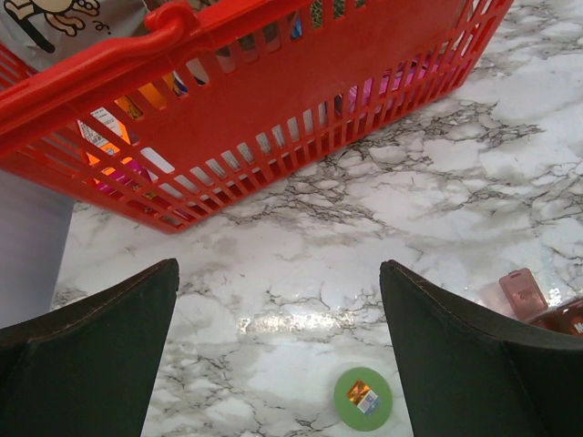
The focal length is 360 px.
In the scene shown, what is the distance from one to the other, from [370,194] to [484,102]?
0.567 feet

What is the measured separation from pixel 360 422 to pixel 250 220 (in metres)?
0.221

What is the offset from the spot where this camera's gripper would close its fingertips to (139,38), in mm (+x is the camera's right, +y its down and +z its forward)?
(-67, -106, 18)

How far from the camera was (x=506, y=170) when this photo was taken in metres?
0.370

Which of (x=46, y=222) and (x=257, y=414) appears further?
(x=46, y=222)

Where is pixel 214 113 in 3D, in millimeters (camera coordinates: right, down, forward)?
(-56, -77, 251)

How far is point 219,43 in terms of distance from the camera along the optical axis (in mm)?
188

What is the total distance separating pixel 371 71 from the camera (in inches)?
11.57

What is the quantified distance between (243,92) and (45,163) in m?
0.135

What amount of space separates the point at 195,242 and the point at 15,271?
0.200m

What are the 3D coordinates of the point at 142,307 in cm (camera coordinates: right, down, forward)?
(-4.8, 2.7, 11.4)

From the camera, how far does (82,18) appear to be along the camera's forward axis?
292 millimetres

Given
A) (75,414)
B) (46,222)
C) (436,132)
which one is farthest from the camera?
(46,222)

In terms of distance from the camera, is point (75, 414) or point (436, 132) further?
point (436, 132)

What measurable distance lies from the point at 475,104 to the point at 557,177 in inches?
4.57

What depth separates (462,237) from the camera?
35.2 centimetres

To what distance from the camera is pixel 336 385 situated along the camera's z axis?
306 millimetres

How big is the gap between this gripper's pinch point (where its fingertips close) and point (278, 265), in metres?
0.223

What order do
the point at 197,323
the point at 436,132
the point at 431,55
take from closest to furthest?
the point at 431,55 → the point at 197,323 → the point at 436,132

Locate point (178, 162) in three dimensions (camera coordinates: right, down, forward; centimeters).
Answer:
(-9.1, -4.8, 28.1)

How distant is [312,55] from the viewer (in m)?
0.245

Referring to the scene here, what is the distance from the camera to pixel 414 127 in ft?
1.329

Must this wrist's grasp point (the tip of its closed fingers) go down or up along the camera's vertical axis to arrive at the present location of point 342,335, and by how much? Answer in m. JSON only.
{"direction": "down", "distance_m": 0.088}

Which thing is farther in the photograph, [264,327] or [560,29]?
[560,29]

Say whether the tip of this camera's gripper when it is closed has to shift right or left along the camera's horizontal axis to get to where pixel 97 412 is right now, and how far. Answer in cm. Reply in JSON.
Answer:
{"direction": "left", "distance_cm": 4.2}

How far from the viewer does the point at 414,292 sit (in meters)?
0.109

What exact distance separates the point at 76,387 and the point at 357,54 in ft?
0.872
